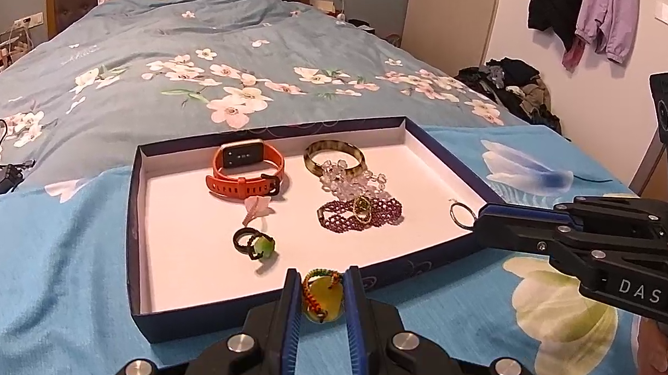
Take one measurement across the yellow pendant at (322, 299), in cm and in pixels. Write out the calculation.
True size ≈ 2.0 cm
Endpoints: (321, 268), (324, 322)
Size in pixels = √((324 − 321)² + (322 − 268)²) = 54 px
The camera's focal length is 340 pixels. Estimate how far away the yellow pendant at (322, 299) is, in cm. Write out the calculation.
Distance from the camera = focal length × true size ÷ size in pixels = 340 × 2.0 ÷ 54 = 12.6 cm
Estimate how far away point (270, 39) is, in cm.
111.3
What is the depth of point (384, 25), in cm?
243.6
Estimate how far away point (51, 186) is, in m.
0.261
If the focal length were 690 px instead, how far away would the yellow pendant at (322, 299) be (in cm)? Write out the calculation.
Distance from the camera = focal length × true size ÷ size in pixels = 690 × 2.0 ÷ 54 = 25.6 cm
